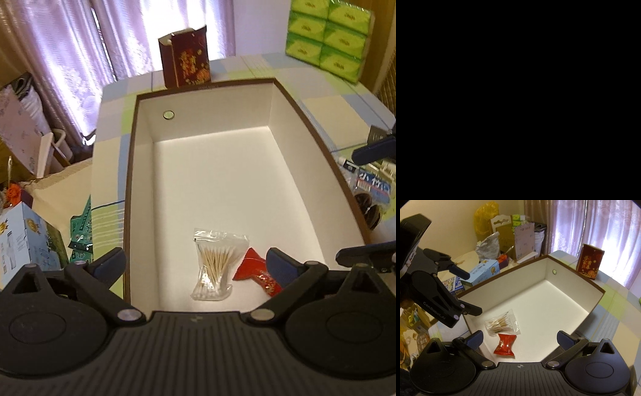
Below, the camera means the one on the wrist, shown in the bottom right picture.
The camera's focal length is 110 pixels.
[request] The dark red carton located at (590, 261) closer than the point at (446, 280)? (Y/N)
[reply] Y
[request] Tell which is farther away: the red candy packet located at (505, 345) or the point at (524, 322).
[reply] I think the point at (524, 322).
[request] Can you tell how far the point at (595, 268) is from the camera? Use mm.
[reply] That's 404 mm.
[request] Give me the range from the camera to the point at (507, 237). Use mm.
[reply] 1009 mm, roughly.
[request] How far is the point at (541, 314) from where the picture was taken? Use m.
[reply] Close to 0.358 m.
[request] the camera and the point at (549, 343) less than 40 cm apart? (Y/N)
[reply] Y
